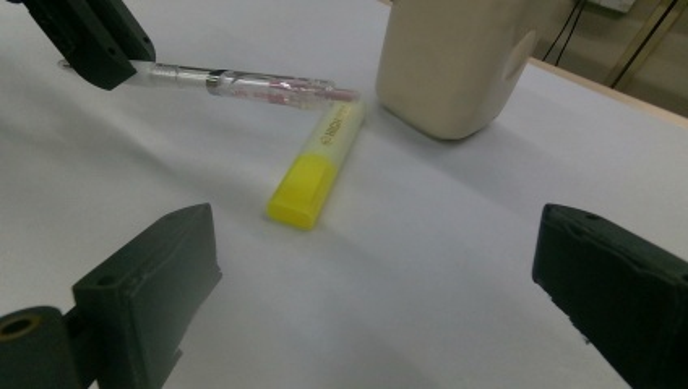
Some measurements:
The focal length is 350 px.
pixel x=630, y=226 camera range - 208 mm
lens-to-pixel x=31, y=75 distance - 233 mm
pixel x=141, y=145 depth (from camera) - 198 mm
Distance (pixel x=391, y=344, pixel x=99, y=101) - 227 mm
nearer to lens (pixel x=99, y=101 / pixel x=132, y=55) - pixel x=132, y=55
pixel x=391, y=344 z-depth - 136 mm
